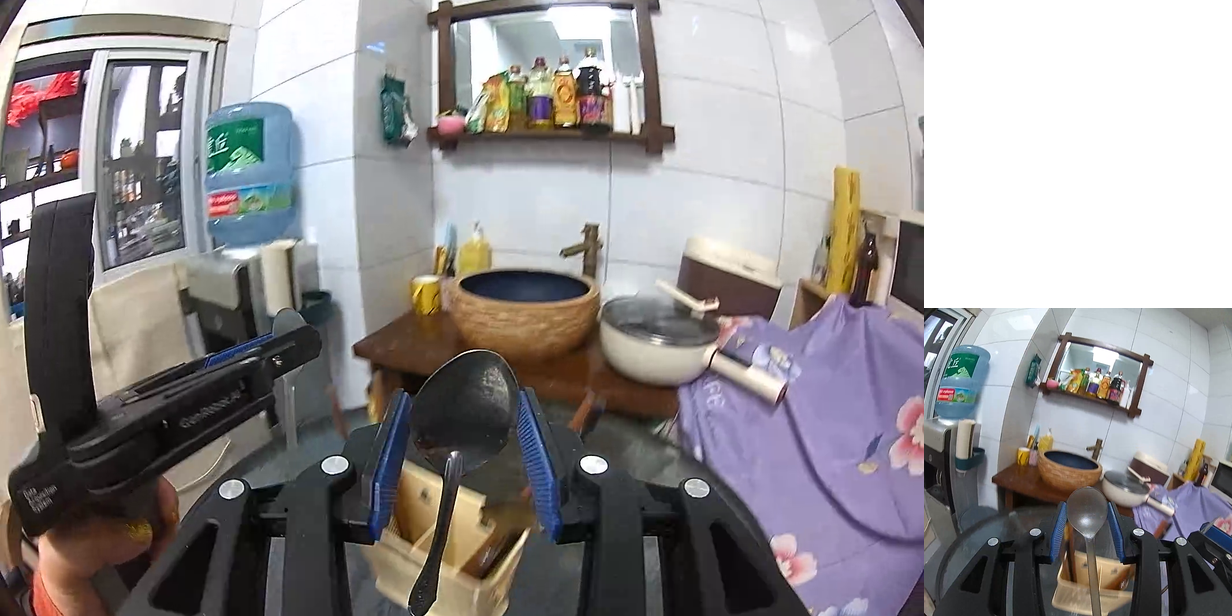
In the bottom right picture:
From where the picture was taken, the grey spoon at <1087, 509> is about 12 centimetres away.
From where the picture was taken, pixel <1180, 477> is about 101 centimetres away.
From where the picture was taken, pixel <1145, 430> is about 105 centimetres away.
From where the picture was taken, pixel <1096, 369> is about 89 centimetres away.
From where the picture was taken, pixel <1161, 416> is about 101 centimetres away.
